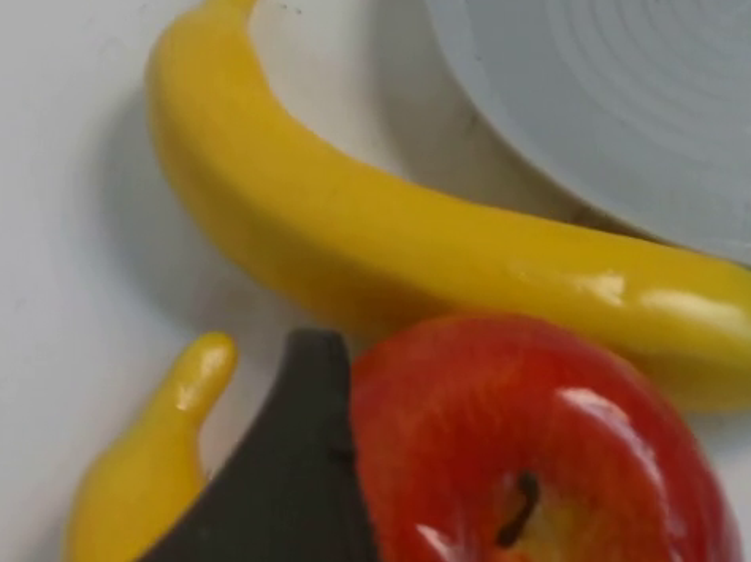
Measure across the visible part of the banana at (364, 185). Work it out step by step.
True size ~ 16.3 cm
Edge pixels: (152, 51), (720, 411)
Size in pixels = sqrt((720 - 152)**2 + (411 - 51)**2) = 672 px
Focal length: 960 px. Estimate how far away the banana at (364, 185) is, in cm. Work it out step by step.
Depth = focal length * true size / size in pixels = 960 * 16.3 / 672 = 23.3 cm
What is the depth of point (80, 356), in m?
0.25
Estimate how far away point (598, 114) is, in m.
0.27
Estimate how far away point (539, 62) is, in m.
0.28
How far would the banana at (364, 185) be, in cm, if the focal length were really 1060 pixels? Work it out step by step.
Depth = focal length * true size / size in pixels = 1060 * 16.3 / 672 = 25.7 cm
